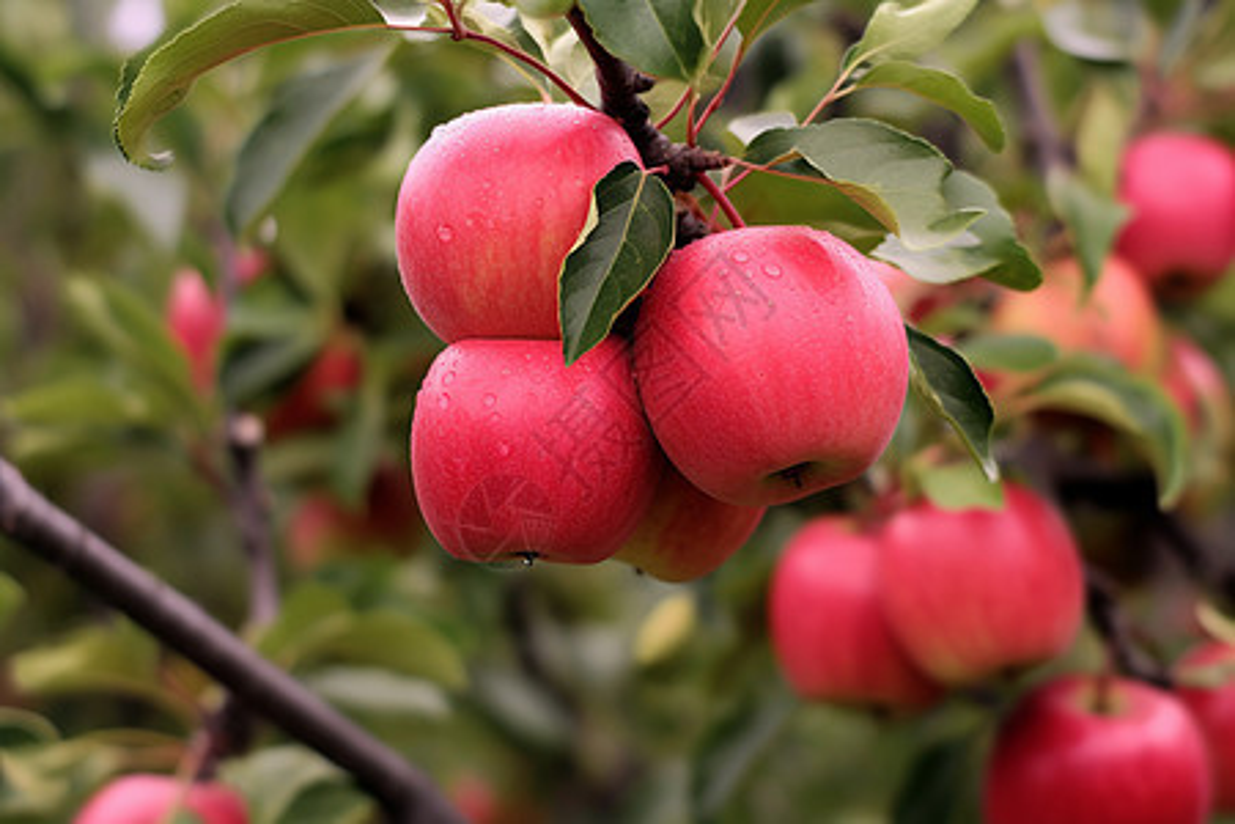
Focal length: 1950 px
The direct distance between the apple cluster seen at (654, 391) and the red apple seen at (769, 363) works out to 1.2 in.
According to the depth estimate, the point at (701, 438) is 19.7 in from the camera.
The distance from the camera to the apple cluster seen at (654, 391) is 20.0 in.
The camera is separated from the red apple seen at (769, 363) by 19.6 in.
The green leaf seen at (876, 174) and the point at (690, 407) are 3.2 in apart.
